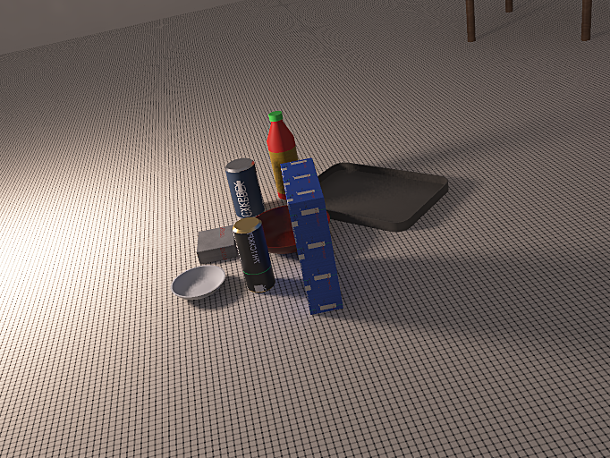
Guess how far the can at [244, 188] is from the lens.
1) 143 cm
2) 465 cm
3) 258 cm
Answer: 1
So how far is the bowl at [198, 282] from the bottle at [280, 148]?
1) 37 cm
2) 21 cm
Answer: 1
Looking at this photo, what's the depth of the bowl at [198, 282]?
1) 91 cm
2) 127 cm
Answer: 2
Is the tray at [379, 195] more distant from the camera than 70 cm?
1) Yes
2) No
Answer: 1
